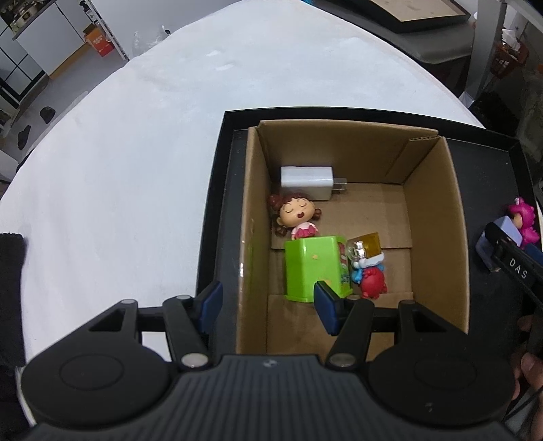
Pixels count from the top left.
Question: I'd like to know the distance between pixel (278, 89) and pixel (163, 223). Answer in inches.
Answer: Approximately 9.0 inches.

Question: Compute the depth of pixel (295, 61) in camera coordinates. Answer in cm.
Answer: Estimated at 32.4 centimeters.

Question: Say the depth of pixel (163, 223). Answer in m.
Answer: Around 0.274 meters.

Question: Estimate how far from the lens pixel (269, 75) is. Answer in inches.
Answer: Roughly 12.6 inches.

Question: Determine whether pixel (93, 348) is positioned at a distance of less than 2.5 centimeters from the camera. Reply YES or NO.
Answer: NO.

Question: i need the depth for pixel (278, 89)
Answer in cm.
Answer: Roughly 31.0 centimeters from the viewpoint.

